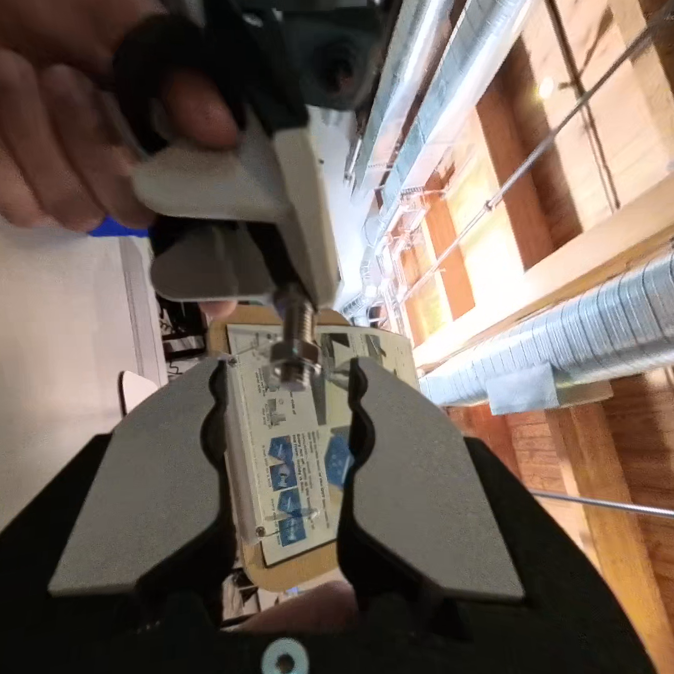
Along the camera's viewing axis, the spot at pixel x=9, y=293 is 25.4 cm out.
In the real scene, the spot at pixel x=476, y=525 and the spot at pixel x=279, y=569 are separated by 42.4 cm, point to point.
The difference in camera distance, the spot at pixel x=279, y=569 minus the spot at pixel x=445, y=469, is 32.9 cm.
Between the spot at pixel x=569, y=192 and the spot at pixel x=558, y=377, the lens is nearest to the spot at pixel x=558, y=377.
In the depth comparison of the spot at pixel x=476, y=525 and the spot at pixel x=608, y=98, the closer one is the spot at pixel x=476, y=525.
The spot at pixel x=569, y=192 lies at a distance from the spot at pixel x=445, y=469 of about 384.6 cm.
